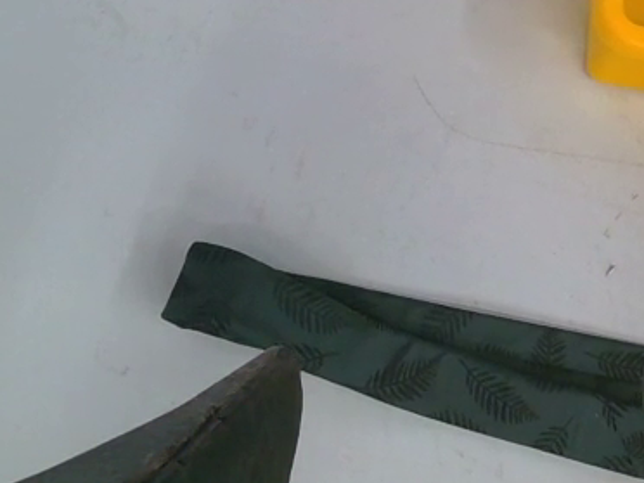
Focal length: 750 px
The spot at pixel column 38, row 122 is at a depth of 37.7 cm.
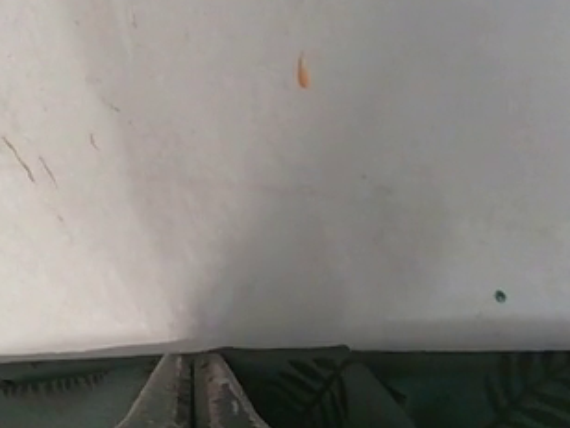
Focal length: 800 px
The spot at pixel column 17, row 254 is at a depth of 15.7 cm.
